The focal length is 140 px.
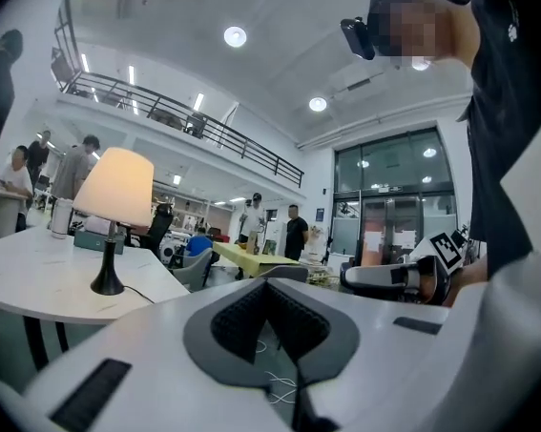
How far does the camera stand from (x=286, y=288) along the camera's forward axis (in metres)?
0.093

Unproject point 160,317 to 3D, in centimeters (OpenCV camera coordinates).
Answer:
(-5.2, 5.0, 5.1)

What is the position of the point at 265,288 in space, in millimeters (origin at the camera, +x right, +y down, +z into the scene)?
(-3, 53, 99)

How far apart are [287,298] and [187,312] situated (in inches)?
2.31

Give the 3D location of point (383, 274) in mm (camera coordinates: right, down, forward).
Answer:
(139, 73, 148)

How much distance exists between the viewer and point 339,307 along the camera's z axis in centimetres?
6.7

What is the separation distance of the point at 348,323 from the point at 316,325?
17 millimetres

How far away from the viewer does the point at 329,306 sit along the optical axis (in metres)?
0.069

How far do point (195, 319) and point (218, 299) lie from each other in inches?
0.79

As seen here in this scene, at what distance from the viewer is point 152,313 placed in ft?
0.171

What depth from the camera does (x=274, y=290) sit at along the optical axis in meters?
0.096

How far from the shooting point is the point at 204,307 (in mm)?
66

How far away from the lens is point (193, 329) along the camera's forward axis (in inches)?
1.93

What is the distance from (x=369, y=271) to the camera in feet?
0.520

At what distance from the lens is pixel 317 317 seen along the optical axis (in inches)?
2.52
